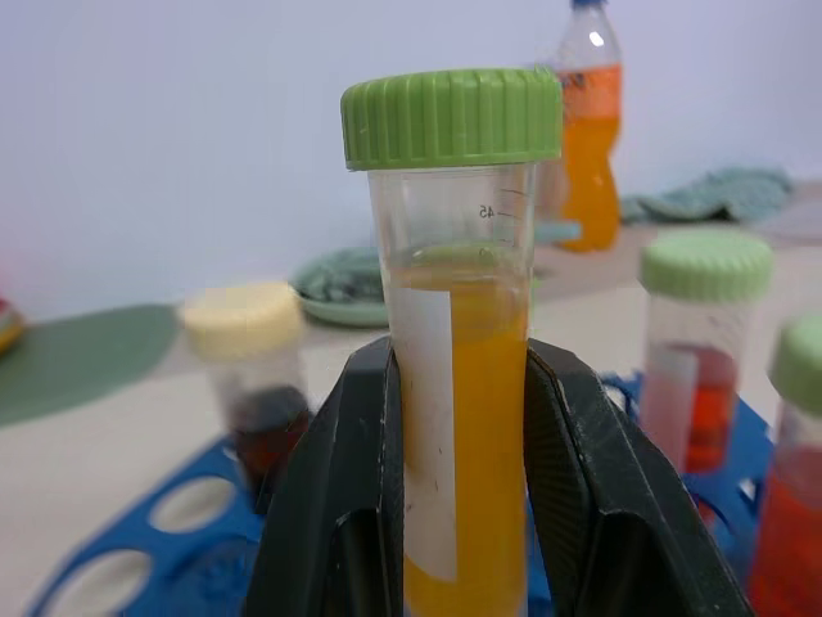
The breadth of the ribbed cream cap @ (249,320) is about 3.0 cm.
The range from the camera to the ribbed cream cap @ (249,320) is 13.5 cm.
